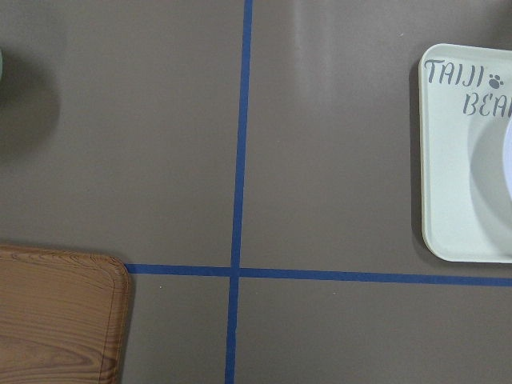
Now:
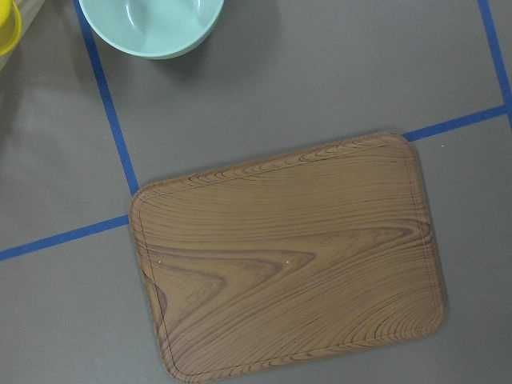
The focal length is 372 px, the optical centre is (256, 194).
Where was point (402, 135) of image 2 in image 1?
[125, 265]
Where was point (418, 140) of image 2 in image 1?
[141, 274]
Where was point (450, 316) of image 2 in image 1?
out of view
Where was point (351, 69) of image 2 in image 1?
[103, 188]
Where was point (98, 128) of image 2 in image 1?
out of view
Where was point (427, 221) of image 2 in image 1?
[114, 356]
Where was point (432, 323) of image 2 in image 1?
out of view
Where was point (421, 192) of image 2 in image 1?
[119, 325]
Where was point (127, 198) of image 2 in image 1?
out of view
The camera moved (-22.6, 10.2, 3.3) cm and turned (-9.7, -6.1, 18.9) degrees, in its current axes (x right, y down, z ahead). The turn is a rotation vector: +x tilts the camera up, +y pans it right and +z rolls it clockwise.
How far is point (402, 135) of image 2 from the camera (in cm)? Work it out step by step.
Same point in image 1: (125, 265)
Lens distortion: small
Without the rotation = (125, 265) rotated by (9.7, 6.1, -18.9) degrees = (188, 231)
Parallax in x = 188 - 402 = -214 px
Pixels from centre = 188 - 256 = -68 px
Depth = (focal length * move right - pixels from centre * move ahead) / parallax = (372 * (-22.6) - (-68) * 3.3) / (-214) = (-8407.2 - (-224.4)) / (-214) = -8182.8 / (-214) = 38.2 cm
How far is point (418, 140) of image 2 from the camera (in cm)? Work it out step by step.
Same point in image 1: (141, 274)
Lens distortion: small
Without the rotation = (141, 274) rotated by (9.7, 6.1, -18.9) degrees = (205, 235)
Parallax in x = 205 - 418 = -213 px
Pixels from centre = 205 - 256 = -51 px
Depth = (focal length * move right - pixels from centre * move ahead) / parallax = (372 * (-22.6) - (-51) * 3.3) / (-213) = (-8407.2 - (-168.3)) / (-213) = -8238.9 / (-213) = 38.7 cm
